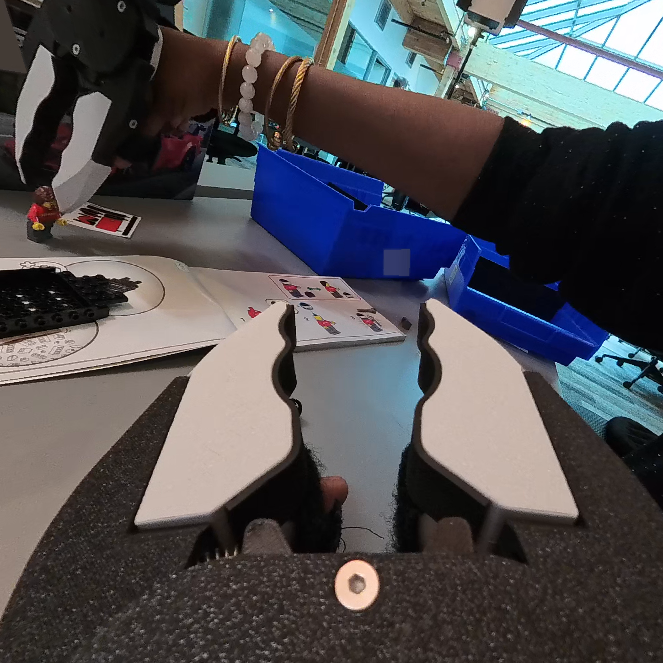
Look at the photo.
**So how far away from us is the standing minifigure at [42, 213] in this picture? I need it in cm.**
28.4 centimeters from the camera.

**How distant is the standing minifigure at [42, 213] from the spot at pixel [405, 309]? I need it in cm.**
My estimate is 36.8 centimeters.

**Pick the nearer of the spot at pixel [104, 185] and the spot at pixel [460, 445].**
The spot at pixel [460, 445] sits closer.

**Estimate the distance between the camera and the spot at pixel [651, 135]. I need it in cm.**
It's 24.8 centimeters away.

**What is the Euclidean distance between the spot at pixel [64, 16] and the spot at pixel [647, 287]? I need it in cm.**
Around 43.2 centimeters.

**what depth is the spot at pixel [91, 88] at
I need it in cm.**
Somewhere near 27.2 centimeters.

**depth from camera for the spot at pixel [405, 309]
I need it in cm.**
The depth is 47.7 centimeters.

